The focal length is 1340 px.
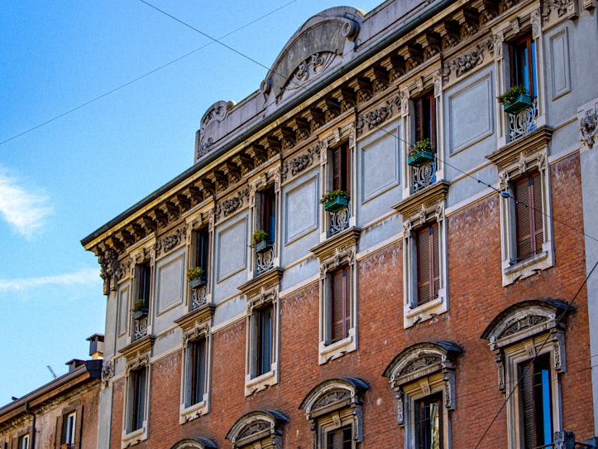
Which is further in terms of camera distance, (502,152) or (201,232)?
(201,232)

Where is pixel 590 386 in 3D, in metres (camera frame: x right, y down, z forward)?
(4.91, 2.73, 22.85)

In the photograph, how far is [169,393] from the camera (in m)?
34.9

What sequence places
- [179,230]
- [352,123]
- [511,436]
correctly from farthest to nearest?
1. [179,230]
2. [352,123]
3. [511,436]

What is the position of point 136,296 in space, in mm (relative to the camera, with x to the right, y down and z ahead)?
(-4588, 2039, 37690)

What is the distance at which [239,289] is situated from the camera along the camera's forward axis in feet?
108

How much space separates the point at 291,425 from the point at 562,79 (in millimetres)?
9964

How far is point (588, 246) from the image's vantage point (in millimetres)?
23653

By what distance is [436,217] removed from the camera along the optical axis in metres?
27.5

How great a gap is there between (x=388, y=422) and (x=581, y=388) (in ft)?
17.5

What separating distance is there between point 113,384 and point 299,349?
892 cm

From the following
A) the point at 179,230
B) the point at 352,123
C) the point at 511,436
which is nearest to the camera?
the point at 511,436

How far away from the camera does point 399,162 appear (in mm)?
29001

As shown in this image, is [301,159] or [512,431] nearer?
[512,431]

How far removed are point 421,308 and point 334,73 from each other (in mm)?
6518

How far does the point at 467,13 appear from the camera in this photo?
2769 cm

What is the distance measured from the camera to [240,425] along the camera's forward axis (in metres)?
31.4

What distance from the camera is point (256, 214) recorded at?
33327 mm

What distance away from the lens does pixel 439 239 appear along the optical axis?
1076 inches

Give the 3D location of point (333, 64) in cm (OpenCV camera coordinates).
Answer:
(84, -385, 3227)

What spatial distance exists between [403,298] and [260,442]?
541cm

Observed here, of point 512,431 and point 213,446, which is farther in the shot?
point 213,446

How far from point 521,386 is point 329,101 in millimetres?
9607
